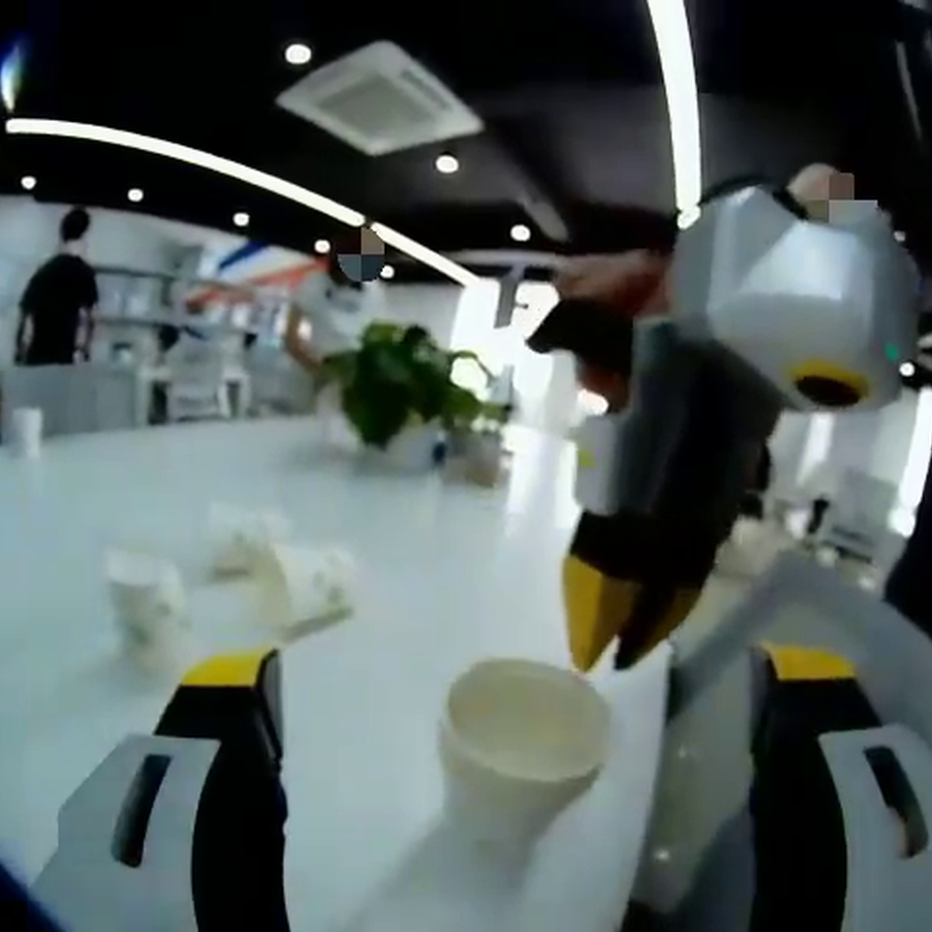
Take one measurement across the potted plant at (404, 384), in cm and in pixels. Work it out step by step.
True span ≈ 24.0 cm
Opposite edges: (356, 433), (441, 348)
Span in the image = √((441 - 356)² + (433 - 348)²) = 120 px
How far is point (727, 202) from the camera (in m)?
0.099
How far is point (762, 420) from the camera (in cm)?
14.2
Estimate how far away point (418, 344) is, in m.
0.796
